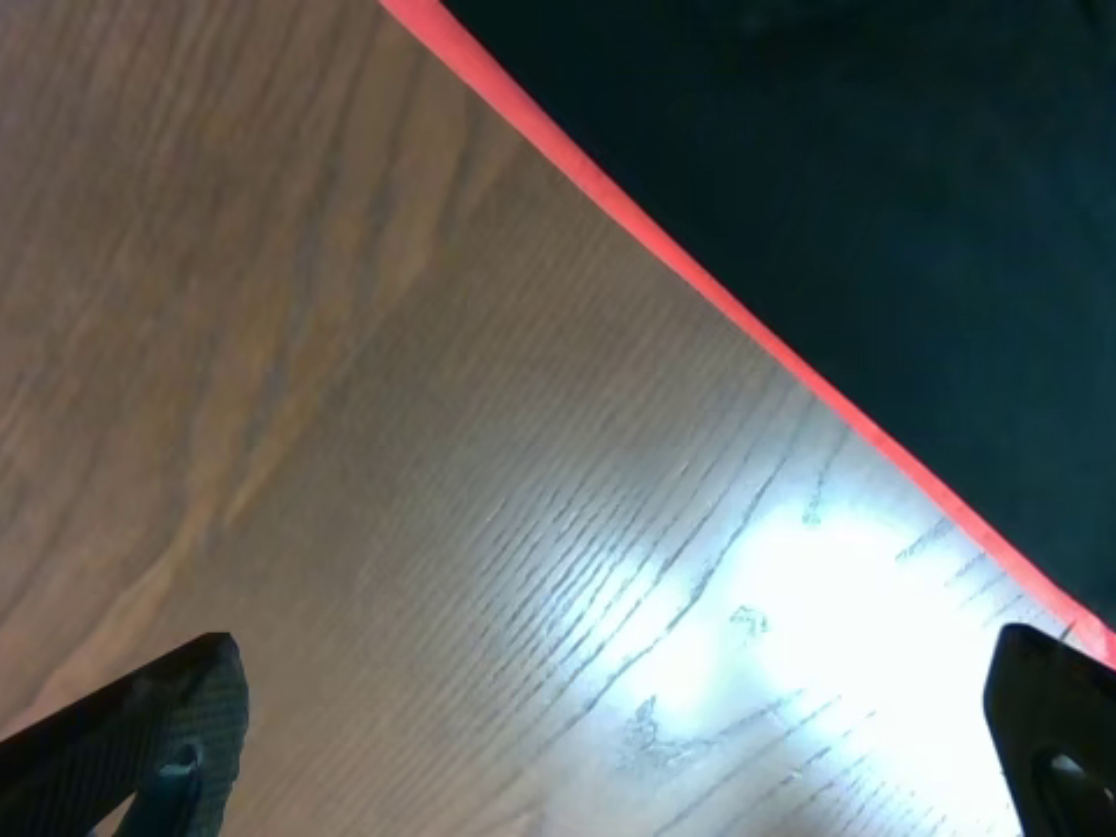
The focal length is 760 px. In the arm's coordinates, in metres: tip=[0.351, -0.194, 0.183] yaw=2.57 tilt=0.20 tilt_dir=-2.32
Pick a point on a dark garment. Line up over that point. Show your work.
Dark garment: pixel (1017, 194)
Going straight down, the gripper lands at: (593, 391)
Error right in the image ≈ 0.147 m
Error up in the image ≈ 0.072 m
Image right, in the arm's axes = (cos(yaw), sin(yaw)) = (cos(2.57), sin(2.57)) = (-0.841, 0.541)
Image up, in the arm's axes = (-sin(yaw), cos(yaw)) = (-0.541, -0.841)
Move = error right * image right + error up * image up = 0.147 * (-0.841, 0.541) + 0.072 * (-0.541, -0.841) = (-0.163, 0.019) m
Target = tip + move = (0.351, -0.194) + (-0.163, 0.019) = (0.188, -0.175) m
Distance to move = sqrt((-0.163)^2 + 0.019^2) = 0.164 m
Already lined up (within 0.02 m)? 0.164 >= 0.02, so no
